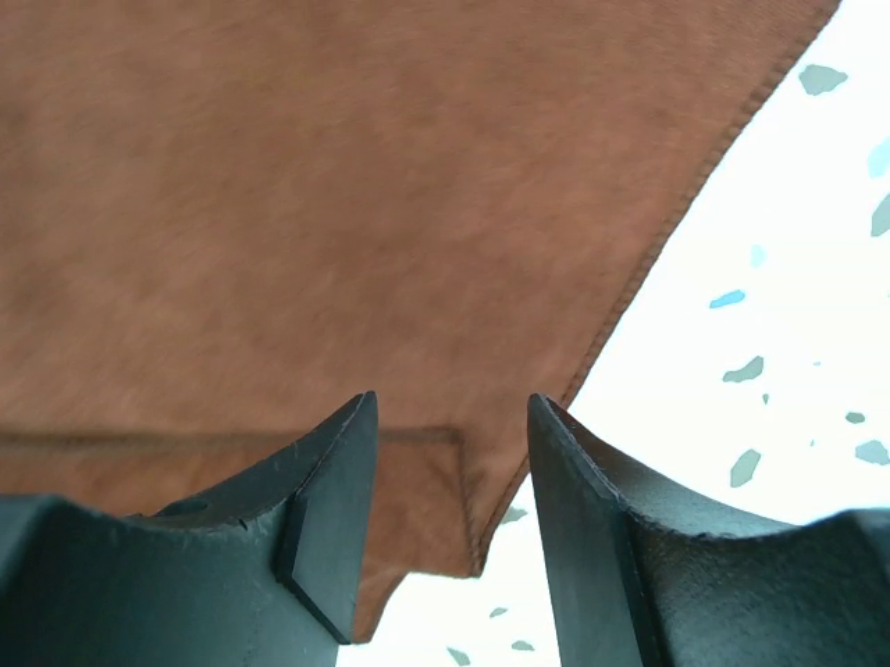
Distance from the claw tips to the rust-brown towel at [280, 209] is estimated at 0.099 meters.
